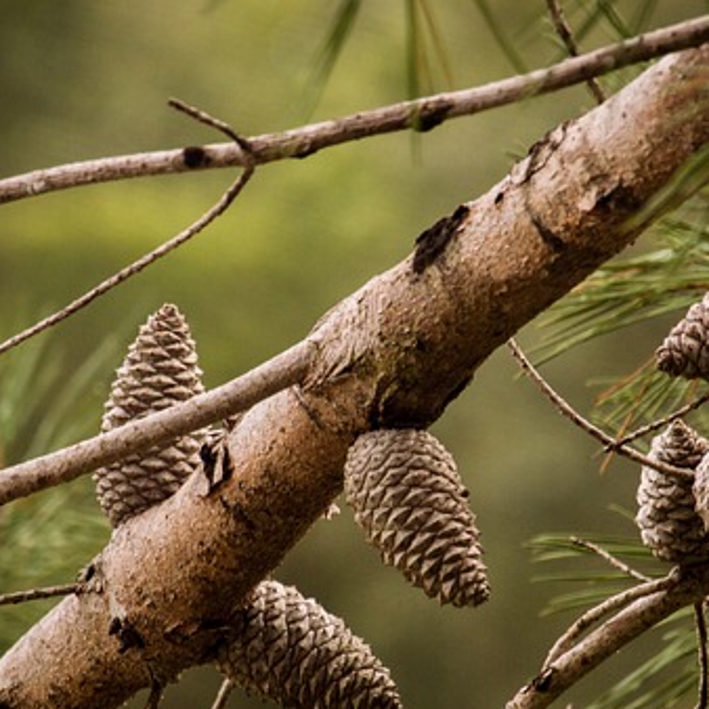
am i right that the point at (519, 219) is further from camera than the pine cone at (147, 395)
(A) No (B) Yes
A
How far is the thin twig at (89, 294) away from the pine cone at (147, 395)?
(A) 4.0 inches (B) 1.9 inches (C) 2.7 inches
A
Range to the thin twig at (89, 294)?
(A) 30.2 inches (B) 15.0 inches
A
